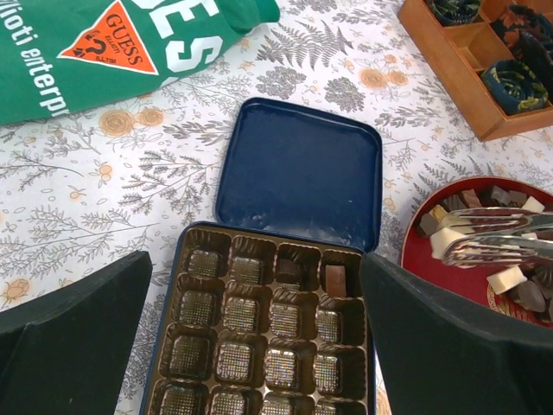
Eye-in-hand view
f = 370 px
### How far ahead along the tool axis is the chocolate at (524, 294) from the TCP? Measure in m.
0.106 m or so.

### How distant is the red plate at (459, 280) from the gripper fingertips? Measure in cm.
The fingertips are 35.3 cm from the red plate at (459, 280).

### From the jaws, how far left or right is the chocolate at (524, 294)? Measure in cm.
28.8 cm to the right, approximately.

